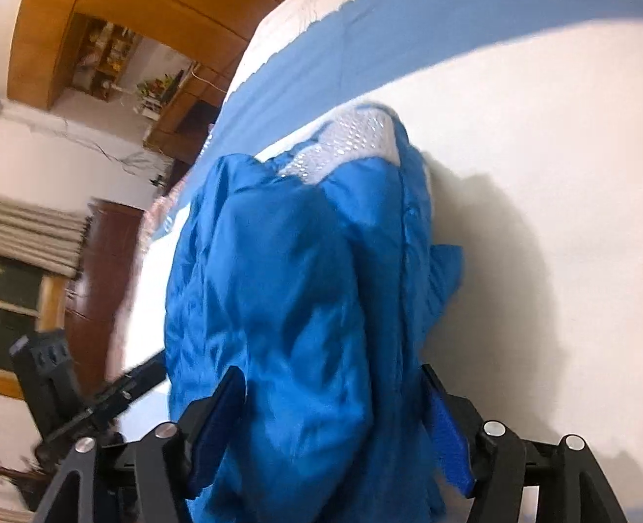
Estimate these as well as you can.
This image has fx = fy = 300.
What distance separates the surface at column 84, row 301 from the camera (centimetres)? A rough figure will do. ~179 cm
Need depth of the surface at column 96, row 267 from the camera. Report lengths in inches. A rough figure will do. ~75 in
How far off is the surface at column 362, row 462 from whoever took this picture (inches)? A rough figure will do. ~3 in
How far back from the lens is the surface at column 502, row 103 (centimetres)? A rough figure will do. ~14 cm
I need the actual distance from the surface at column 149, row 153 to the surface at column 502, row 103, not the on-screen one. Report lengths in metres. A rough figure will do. ~3.02 m
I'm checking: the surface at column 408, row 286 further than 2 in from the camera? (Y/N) Y
